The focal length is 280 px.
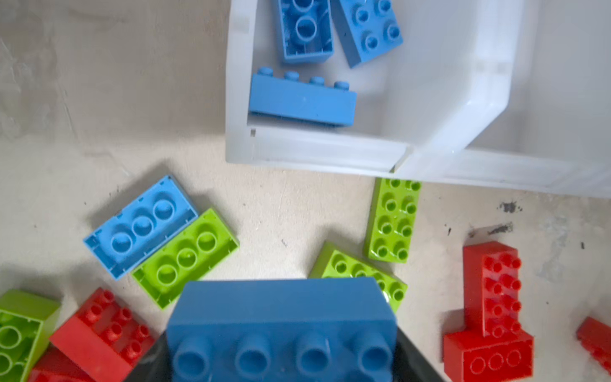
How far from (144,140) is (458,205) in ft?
0.786

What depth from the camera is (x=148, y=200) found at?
0.570ft

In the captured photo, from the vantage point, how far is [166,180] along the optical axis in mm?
173

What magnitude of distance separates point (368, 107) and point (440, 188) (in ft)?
0.283

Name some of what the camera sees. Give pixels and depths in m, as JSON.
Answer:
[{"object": "blue lego", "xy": [279, 321], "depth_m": 0.078}]

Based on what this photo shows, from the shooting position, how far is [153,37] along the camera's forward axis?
16.7 centimetres

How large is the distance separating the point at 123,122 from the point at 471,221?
10.62 inches

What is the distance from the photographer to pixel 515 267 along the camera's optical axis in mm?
231

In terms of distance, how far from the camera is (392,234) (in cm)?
21.7

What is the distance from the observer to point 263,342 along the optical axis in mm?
76

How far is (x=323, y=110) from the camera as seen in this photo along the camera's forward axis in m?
0.164

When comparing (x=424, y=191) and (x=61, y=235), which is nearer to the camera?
(x=61, y=235)

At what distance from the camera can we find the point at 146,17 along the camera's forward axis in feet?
0.538

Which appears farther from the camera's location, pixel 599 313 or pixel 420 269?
pixel 599 313

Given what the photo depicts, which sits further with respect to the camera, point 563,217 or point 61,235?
point 563,217

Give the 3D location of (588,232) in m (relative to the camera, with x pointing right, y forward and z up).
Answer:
(0.247, 0.275, -0.032)

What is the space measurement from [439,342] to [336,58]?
23.0cm

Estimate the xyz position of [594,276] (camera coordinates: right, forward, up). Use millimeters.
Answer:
(258, 284, -70)
